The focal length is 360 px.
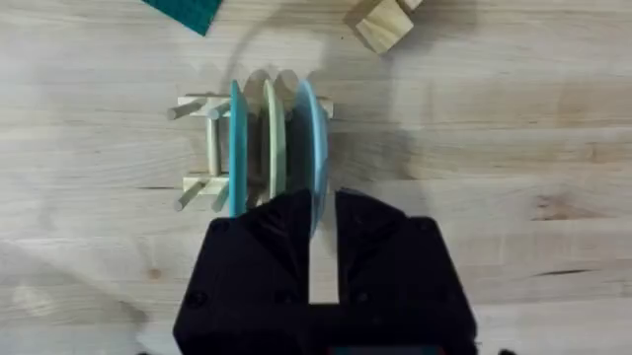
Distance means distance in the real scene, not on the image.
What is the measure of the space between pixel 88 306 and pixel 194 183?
16.9 centimetres

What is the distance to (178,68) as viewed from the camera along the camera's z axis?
0.301 meters

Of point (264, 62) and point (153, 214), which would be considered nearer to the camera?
point (264, 62)

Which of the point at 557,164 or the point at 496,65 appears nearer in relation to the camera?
the point at 496,65

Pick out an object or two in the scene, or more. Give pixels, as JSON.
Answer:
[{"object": "cream plate", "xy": [274, 139]}, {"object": "teal plate", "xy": [238, 139]}, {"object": "light blue plate", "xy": [308, 143]}]

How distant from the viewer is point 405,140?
0.326 m

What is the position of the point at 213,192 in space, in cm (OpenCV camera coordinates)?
(-9.2, 1.8, 31.2)

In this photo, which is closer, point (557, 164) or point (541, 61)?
point (541, 61)

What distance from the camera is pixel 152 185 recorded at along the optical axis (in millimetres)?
323

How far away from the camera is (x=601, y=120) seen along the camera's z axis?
333mm

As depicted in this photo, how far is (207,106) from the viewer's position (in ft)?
0.961

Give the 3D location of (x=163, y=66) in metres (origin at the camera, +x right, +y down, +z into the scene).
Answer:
(-0.130, -0.088, 0.300)

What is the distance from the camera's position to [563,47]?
0.315 m

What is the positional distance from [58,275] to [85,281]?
2.4 centimetres

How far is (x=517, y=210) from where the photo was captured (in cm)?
34.9

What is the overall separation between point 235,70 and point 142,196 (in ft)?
0.463

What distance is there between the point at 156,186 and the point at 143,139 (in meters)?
0.043

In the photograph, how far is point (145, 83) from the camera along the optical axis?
30.2cm
